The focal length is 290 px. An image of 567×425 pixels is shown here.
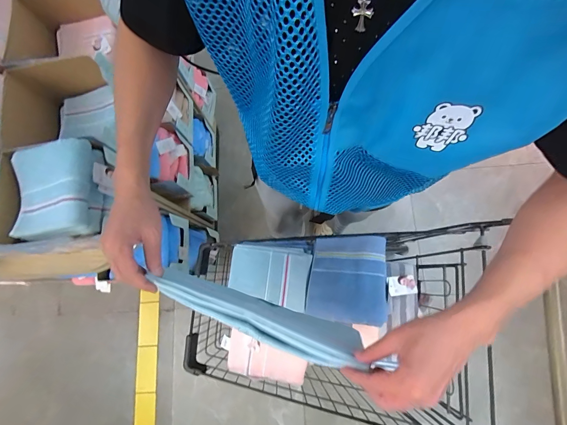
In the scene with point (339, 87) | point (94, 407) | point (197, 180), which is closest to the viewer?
point (339, 87)

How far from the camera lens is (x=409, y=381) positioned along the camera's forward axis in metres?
0.303

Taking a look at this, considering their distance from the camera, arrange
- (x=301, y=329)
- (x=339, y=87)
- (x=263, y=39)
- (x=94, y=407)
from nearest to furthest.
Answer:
1. (x=263, y=39)
2. (x=339, y=87)
3. (x=301, y=329)
4. (x=94, y=407)

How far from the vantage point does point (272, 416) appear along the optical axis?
4.439ft

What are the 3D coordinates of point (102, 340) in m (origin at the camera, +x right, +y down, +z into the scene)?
(-0.943, 0.669, 1.511)

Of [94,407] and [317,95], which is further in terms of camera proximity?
[94,407]

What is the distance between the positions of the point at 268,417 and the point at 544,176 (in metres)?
1.798

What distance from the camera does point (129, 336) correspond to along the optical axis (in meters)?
1.506

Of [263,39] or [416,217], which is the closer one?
[263,39]

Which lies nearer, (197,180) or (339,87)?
(339,87)

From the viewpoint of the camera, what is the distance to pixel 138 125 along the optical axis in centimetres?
40.7

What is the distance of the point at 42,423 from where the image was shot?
135.1 centimetres

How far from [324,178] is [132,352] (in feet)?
5.137

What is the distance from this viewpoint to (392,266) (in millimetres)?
709

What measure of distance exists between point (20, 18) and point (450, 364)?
113.7cm

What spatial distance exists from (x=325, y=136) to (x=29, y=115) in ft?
2.494

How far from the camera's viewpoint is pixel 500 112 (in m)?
0.259

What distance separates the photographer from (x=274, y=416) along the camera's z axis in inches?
53.25

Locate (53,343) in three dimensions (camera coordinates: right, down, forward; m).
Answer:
(-1.197, 0.679, 1.507)

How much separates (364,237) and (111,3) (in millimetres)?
944

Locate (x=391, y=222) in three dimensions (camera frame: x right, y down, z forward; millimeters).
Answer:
(593, 53, 1589)

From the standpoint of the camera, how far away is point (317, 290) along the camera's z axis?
64.0 centimetres

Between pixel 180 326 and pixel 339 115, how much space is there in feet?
4.736
